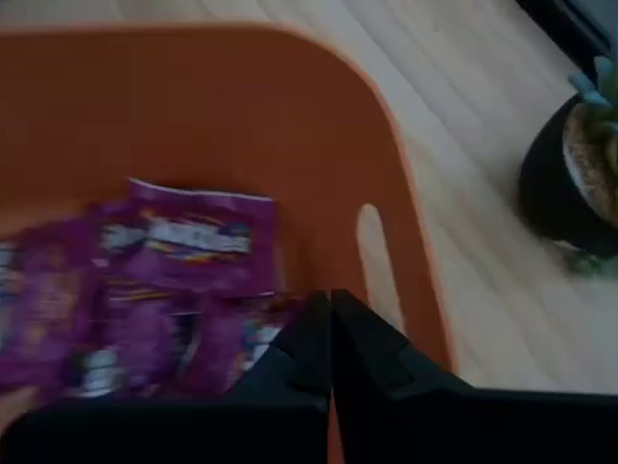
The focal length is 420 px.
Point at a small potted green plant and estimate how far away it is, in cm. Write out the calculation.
Position in the image: (604, 165)
Edges: (602, 57), (602, 255)
Size in the image = 255 - 57 = 198 px
True size ~ 10.7 cm
Distance = focal length * true size / size in the image = 420 * 10.7 / 198 = 22.7 cm
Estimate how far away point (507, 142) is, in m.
0.290
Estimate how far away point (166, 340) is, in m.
0.184
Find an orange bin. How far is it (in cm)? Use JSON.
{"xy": [18, 117], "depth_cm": 16.4}
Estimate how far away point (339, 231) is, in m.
0.182
